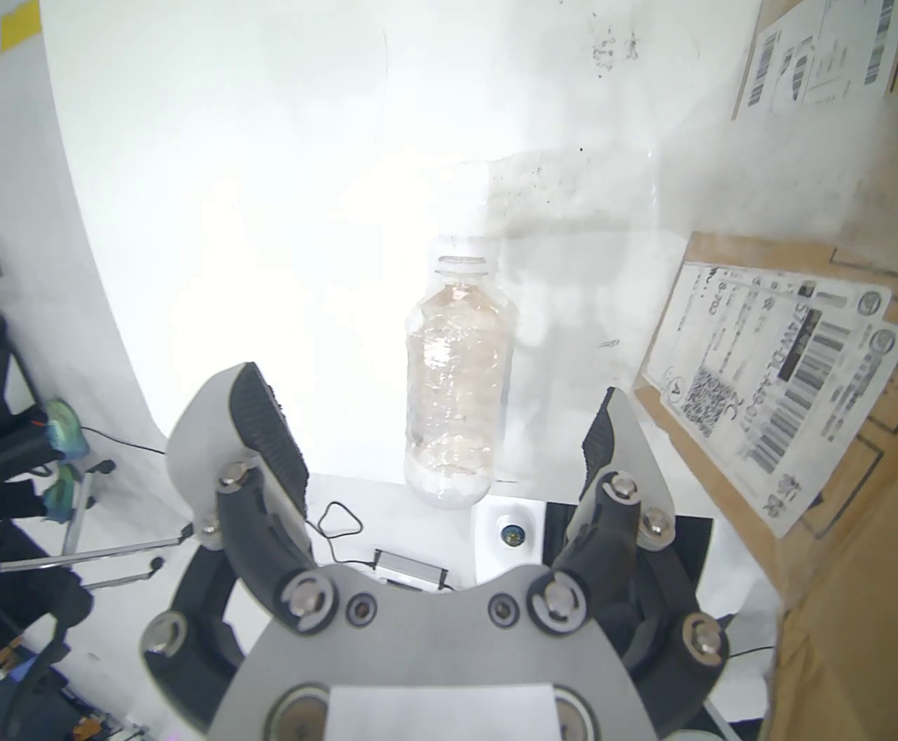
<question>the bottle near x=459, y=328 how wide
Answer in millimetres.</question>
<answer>65 millimetres</answer>
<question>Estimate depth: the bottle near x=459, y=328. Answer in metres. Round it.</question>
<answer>0.20 metres</answer>
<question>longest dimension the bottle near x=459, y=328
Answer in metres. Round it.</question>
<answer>0.17 metres</answer>
